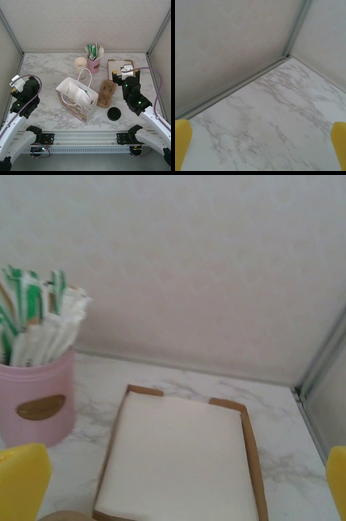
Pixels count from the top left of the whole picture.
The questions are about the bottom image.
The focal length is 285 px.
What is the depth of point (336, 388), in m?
0.599
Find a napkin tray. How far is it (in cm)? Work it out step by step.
Location: (180, 463)
Opposite edges: (106, 452), (257, 452)
Size in pixels = 257 - 106 = 151 px
True size ≈ 21.6 cm
Depth = focal length × true size / size in pixels = 285 × 21.6 / 151 = 40.8 cm
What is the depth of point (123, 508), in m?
0.319
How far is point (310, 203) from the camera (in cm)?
45.9
